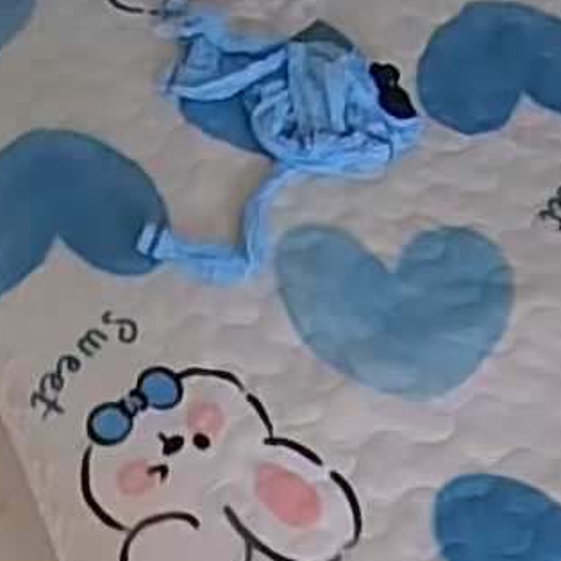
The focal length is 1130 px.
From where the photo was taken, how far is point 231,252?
1196 millimetres

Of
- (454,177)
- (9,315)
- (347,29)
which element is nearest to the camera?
(9,315)

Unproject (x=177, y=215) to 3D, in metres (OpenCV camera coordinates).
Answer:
(-0.111, -0.070, 1.216)

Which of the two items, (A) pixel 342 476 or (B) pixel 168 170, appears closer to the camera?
(A) pixel 342 476

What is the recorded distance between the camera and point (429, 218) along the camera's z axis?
125.3cm

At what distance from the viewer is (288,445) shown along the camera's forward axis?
3.493ft

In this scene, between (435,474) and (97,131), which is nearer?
(435,474)

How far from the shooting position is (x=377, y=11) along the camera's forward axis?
1440 mm

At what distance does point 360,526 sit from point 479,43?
674mm

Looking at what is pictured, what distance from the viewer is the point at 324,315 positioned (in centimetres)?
115.7

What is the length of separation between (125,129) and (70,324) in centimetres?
27.7

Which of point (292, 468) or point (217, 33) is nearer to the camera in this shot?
point (292, 468)

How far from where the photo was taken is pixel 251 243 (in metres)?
1.208

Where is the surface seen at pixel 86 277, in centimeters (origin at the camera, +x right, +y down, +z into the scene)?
(-20.1, -0.3, 116.3)

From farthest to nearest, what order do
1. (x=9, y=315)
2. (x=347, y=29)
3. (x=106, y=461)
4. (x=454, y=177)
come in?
(x=347, y=29)
(x=454, y=177)
(x=9, y=315)
(x=106, y=461)

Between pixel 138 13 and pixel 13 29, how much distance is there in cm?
15.6

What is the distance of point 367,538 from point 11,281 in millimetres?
458

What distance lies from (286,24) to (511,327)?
1.617 ft

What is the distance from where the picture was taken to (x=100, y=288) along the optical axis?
3.798 feet

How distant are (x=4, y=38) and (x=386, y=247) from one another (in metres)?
0.540

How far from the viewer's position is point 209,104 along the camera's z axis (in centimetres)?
133.0

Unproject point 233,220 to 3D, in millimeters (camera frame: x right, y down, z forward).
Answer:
(-51, -64, 1225)

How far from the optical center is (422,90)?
4.493ft
